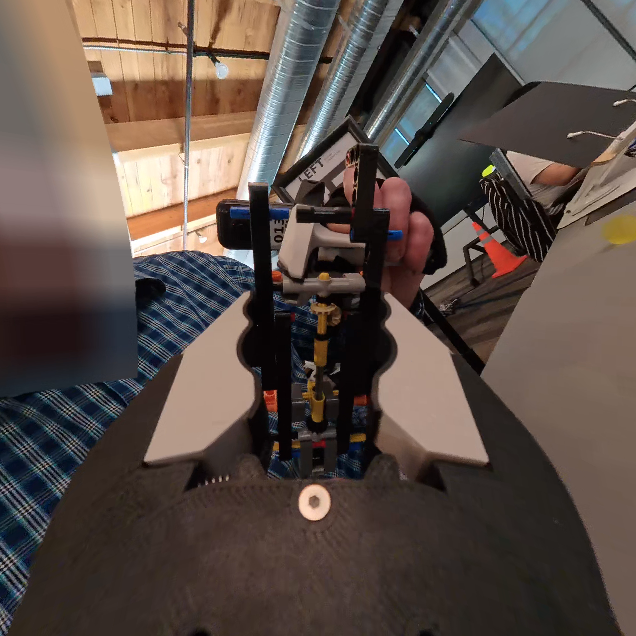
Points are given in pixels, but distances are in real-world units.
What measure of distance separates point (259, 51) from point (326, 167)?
129.13 inches

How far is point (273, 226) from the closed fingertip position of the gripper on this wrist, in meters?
0.14

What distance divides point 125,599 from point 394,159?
5.84 meters

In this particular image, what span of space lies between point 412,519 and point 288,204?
260 millimetres

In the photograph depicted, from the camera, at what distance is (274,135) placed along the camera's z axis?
2.99 m

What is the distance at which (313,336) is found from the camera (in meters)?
0.46

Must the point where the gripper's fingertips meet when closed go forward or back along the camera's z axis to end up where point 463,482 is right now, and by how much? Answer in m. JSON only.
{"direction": "back", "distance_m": 0.096}

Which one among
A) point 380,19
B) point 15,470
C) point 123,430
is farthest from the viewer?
point 380,19

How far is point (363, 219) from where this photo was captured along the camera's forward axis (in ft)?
0.39

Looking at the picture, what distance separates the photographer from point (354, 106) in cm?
408.7

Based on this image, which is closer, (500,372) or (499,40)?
(500,372)

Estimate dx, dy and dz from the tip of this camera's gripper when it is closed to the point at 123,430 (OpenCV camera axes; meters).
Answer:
(-0.048, 0.042, -0.087)

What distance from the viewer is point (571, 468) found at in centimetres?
17.6

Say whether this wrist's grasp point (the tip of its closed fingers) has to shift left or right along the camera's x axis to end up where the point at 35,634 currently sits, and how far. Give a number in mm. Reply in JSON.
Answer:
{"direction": "left", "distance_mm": 41}

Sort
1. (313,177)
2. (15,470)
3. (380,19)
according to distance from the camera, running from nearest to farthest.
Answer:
(15,470) < (313,177) < (380,19)

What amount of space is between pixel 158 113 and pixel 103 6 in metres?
0.82

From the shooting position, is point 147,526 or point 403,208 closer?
point 147,526

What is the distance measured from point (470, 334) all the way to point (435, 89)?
3898 millimetres

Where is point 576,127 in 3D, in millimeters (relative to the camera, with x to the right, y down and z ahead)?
(621, -458, 640)

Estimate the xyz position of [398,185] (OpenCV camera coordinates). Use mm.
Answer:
(58, -95, 192)

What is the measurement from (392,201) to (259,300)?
0.13 m

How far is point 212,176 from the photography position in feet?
12.07

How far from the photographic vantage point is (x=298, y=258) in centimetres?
12.9

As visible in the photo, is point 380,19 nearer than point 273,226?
No

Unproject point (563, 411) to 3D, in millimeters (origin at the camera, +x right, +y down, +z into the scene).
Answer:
(199, 76, 216)

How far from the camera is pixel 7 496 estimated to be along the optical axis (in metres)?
0.19

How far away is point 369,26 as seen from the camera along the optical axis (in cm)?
250.3
